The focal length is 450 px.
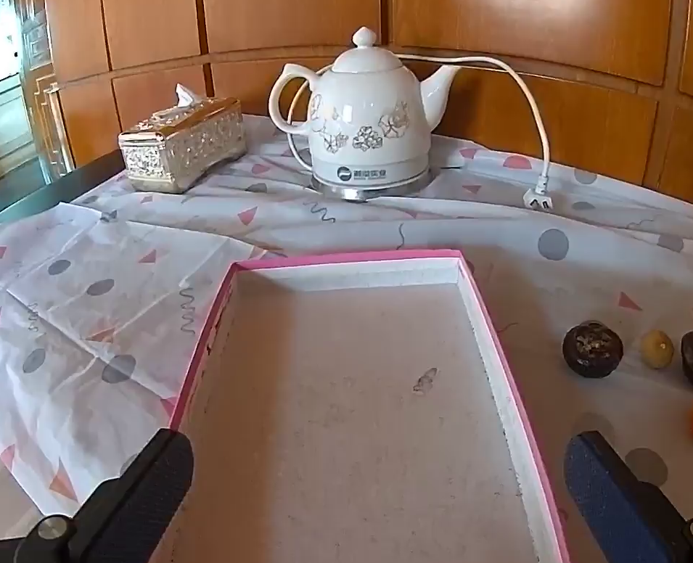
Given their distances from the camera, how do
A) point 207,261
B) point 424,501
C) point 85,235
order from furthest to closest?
point 85,235
point 207,261
point 424,501

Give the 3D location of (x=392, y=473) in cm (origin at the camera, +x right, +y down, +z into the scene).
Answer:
(2.4, 10.3, 22.3)

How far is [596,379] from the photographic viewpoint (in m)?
0.265

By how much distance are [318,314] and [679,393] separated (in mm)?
279

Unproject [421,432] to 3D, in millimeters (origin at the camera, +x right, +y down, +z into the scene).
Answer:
(43, 87, 244)

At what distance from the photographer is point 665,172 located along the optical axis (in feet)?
1.485

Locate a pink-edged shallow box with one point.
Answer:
(534, 449)

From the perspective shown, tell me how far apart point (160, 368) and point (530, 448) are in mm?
253

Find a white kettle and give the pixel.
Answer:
(367, 122)

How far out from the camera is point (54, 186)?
72.1 cm

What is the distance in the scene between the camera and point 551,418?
0.243 meters

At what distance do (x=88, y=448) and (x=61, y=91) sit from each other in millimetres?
1335

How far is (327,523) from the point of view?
0.201m

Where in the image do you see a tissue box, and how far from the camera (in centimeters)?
[182, 146], 57.9 centimeters

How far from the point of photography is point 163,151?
1.832 ft

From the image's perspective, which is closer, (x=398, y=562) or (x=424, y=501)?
(x=398, y=562)

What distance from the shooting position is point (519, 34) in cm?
47.2

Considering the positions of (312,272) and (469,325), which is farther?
(312,272)

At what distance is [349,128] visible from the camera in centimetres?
47.9

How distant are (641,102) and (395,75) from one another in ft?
1.008
